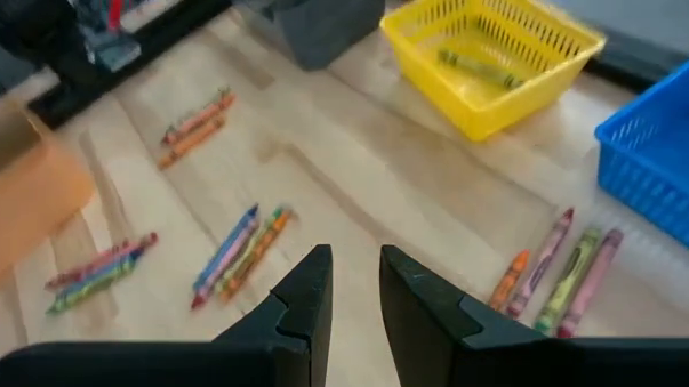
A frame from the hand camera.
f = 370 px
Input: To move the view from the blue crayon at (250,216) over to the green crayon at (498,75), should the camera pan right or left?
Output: right
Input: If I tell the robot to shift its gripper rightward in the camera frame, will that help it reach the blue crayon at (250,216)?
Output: no
